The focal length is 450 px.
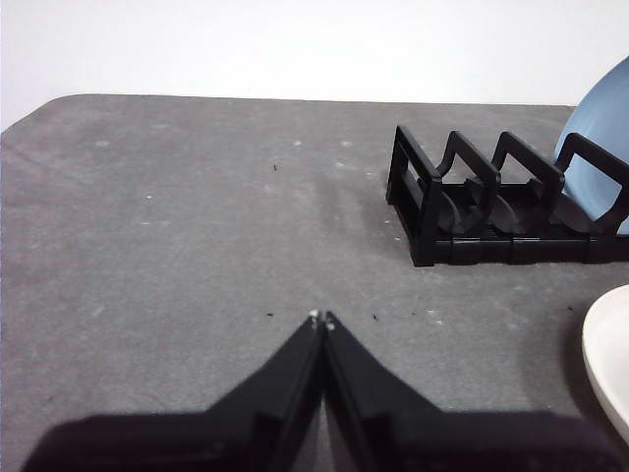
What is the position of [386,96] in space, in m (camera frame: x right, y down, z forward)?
(0.111, -0.240, 0.766)

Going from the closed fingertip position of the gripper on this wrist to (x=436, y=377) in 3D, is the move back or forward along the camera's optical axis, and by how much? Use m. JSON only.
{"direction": "forward", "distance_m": 0.135}

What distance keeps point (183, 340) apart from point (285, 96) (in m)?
0.561

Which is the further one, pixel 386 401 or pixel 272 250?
pixel 272 250

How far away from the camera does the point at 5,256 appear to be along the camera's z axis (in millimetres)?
342

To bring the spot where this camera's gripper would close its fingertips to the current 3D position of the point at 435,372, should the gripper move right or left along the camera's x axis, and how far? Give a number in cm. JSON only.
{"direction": "right", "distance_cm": 6.9}

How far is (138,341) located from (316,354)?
207 mm

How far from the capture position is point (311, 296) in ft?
1.056

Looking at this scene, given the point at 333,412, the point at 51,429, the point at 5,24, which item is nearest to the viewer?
the point at 333,412

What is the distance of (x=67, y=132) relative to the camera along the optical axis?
56.7cm

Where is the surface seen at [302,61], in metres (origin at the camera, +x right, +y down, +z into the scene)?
(-0.032, -0.284, 0.725)

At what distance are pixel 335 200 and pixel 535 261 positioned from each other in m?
0.190

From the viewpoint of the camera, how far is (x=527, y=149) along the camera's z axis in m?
0.387

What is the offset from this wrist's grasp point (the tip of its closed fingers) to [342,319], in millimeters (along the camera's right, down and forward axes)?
(14, 29, 171)

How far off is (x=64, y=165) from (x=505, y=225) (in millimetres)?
450

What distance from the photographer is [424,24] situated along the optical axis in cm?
70.7

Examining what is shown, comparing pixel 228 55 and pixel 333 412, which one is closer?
pixel 333 412

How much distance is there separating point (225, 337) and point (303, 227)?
0.145m

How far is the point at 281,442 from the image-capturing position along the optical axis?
71 millimetres

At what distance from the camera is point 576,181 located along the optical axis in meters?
0.435

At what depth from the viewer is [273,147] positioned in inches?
22.14

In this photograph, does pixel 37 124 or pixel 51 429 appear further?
pixel 37 124

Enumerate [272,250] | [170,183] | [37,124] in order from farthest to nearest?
[37,124] → [170,183] → [272,250]

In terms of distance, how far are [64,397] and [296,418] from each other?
0.213 meters

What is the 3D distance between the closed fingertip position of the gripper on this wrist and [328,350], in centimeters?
2.8

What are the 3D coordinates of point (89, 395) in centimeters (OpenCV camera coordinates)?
(-12.6, 8.6, 24.3)

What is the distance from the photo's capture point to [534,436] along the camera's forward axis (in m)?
0.053
